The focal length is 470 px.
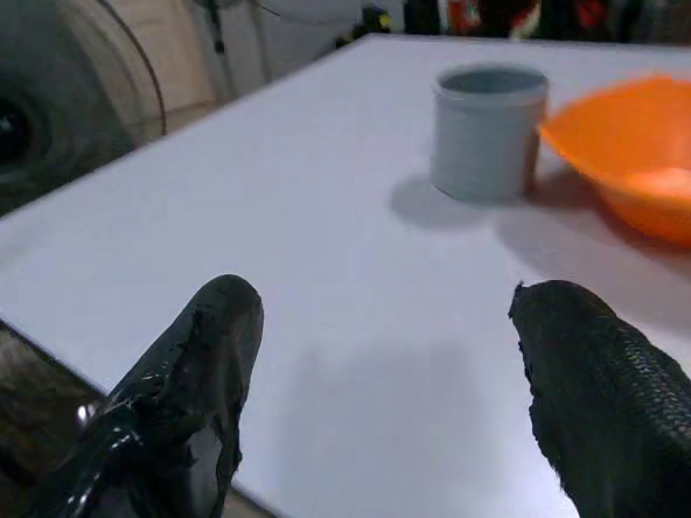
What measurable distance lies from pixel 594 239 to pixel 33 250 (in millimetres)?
415

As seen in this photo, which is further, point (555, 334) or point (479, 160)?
point (479, 160)

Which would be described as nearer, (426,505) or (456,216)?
(426,505)

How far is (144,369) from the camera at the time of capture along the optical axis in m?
0.07

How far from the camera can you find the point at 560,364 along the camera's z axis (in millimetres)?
78

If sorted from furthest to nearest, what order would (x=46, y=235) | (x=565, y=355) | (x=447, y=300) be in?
(x=46, y=235), (x=447, y=300), (x=565, y=355)

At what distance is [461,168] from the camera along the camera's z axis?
338mm

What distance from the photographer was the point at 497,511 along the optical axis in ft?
0.59

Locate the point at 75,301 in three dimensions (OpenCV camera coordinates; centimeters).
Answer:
(-18.1, 2.9, 32.2)

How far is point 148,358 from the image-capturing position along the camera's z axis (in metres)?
0.07

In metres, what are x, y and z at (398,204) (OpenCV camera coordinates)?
(0.040, -0.041, 0.363)

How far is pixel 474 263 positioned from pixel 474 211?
0.06 metres

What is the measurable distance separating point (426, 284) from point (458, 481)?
123 millimetres

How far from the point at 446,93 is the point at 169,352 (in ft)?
0.94

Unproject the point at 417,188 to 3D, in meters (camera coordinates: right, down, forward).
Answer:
(0.057, -0.056, 0.377)

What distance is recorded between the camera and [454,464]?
0.645 ft

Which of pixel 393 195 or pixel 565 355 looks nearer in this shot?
pixel 565 355

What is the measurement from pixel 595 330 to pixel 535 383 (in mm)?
22

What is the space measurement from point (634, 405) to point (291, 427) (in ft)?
0.60

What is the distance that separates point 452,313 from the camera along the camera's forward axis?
0.27m

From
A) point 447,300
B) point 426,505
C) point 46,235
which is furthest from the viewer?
point 46,235

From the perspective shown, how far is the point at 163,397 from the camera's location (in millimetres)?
62

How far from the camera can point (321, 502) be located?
0.19 metres
